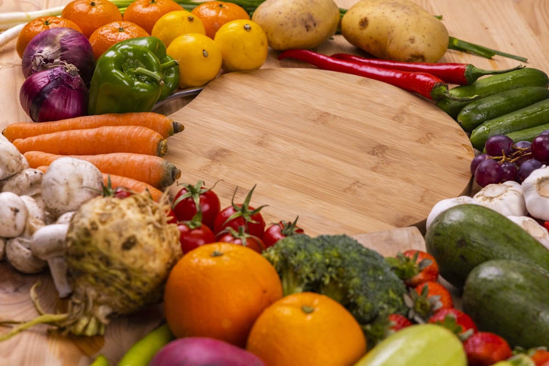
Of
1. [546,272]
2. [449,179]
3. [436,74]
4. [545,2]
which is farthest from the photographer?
[545,2]

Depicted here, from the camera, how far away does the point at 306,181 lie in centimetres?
233

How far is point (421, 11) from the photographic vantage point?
3098 millimetres

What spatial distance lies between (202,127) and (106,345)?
48.8 inches

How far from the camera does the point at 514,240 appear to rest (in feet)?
5.53

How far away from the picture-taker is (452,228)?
5.62ft

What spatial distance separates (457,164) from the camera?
2455 millimetres

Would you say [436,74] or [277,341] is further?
[436,74]

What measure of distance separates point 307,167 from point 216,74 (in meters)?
0.75

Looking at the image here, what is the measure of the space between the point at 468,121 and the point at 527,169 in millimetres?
583

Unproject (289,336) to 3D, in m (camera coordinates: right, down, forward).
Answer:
(0.03, 0.32, 1.26)

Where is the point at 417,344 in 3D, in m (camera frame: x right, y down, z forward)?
(0.29, 0.32, 1.22)

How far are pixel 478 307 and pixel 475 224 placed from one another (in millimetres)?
276

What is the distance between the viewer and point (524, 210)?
6.68 feet

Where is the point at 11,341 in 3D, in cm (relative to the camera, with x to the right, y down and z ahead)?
(-67, 40, 155)

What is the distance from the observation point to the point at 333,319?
4.25 ft

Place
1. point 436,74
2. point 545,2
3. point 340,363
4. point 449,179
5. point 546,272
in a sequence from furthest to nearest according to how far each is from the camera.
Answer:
point 545,2
point 436,74
point 449,179
point 546,272
point 340,363

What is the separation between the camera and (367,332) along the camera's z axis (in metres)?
1.38

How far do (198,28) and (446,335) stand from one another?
2096 mm

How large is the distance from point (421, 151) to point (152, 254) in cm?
145

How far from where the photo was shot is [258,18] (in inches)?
123

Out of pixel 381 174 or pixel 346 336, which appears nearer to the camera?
pixel 346 336

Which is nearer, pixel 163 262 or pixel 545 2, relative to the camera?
pixel 163 262
